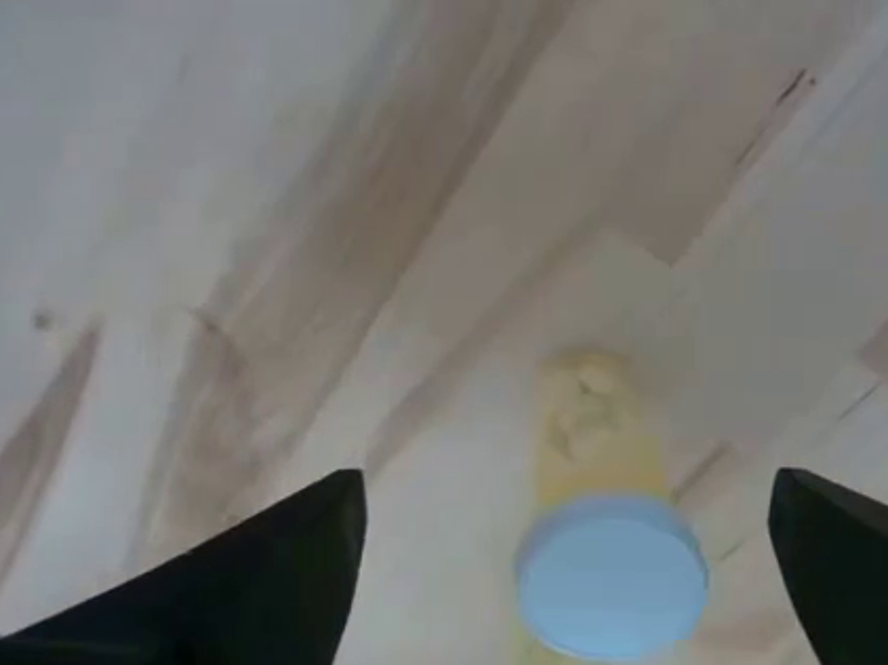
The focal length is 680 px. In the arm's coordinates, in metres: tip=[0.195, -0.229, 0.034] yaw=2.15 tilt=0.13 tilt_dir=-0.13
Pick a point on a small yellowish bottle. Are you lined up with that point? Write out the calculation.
Small yellowish bottle: at (611, 579)
Where the gripper would land: (571, 498)
Error right in the image ≈ 0.006 m
Error up in the image ≈ -0.002 m
Image right, in the arm's axes = (cos(yaw), sin(yaw)) = (cos(2.15), sin(2.15)) = (-0.547, 0.837)
Image up, in the arm's axes = (-sin(yaw), cos(yaw)) = (-0.837, -0.547)
Move = error right × image right + error up × image up = 0.006 × (-0.547, 0.837) + (-0.002) × (-0.837, -0.547) = (-0.002, 0.006) m
New position = tip + move = (0.195, -0.229) + (-0.002, 0.006) = (0.193, -0.223) m
Length of the move = √((-0.002)² + 0.006²) = 0.006 m
Lined up (within 0.02 m)? 0.006 < 0.02, so yes
